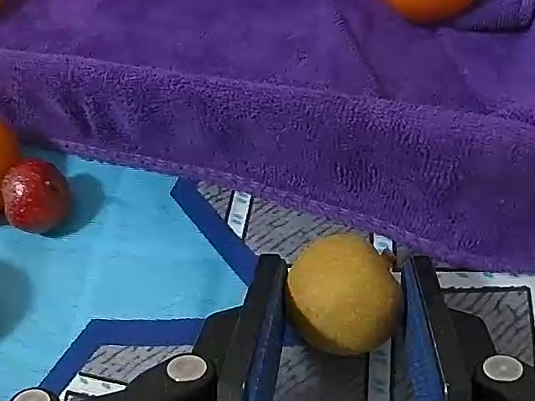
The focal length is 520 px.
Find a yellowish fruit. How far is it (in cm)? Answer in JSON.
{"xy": [342, 305], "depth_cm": 10.3}
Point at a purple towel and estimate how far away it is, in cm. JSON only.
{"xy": [249, 38], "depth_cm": 19.8}
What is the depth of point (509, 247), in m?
0.129
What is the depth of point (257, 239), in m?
0.143
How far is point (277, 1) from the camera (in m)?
0.216
